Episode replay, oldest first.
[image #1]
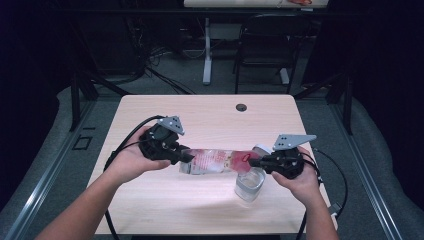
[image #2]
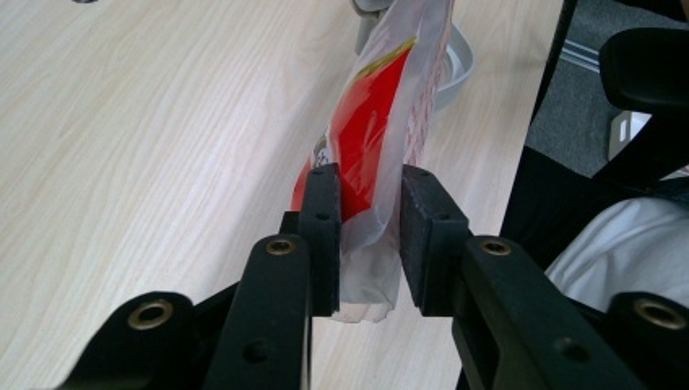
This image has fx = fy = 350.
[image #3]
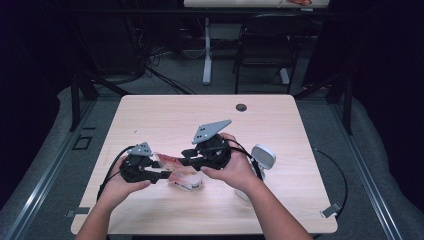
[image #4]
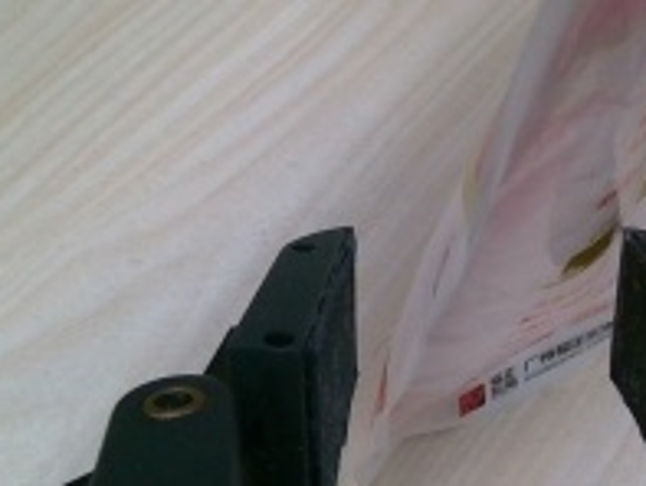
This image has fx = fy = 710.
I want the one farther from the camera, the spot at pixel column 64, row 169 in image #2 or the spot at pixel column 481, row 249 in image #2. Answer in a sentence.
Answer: Between the spot at pixel column 64, row 169 in image #2 and the spot at pixel column 481, row 249 in image #2, the object deeper in the scene is the spot at pixel column 64, row 169 in image #2.
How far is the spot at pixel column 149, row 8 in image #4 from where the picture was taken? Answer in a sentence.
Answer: The estimated depth of the spot at pixel column 149, row 8 in image #4 from the camera is 10.6 inches.
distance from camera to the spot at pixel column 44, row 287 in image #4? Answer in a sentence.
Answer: The spot at pixel column 44, row 287 in image #4 sits 8.6 inches from the camera.
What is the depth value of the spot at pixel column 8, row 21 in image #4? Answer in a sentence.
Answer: The camera sees the spot at pixel column 8, row 21 in image #4 at a depth of 10.4 inches.
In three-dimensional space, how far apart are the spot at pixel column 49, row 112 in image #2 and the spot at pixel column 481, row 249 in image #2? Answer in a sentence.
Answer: The vector from the spot at pixel column 49, row 112 in image #2 to the spot at pixel column 481, row 249 in image #2 has a length of 17.1 inches.
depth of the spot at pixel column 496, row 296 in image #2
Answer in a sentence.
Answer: The range from the camera to the spot at pixel column 496, row 296 in image #2 is 2.4 inches.
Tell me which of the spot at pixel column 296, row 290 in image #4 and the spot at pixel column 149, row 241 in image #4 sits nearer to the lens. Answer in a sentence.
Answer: Between the spot at pixel column 296, row 290 in image #4 and the spot at pixel column 149, row 241 in image #4, the lens is nearest to the spot at pixel column 296, row 290 in image #4.
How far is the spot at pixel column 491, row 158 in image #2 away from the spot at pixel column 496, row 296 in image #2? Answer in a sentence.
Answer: The Euclidean distance from the spot at pixel column 491, row 158 in image #2 to the spot at pixel column 496, row 296 in image #2 measures 13.0 inches.
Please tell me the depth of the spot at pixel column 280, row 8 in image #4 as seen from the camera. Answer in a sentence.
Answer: The camera is separated from the spot at pixel column 280, row 8 in image #4 by 10.6 inches.
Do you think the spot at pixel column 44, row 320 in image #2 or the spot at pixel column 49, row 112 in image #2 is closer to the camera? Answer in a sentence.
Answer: Between the spot at pixel column 49, row 112 in image #2 and the spot at pixel column 44, row 320 in image #2, the nearer to the camera turns out to be the spot at pixel column 44, row 320 in image #2.
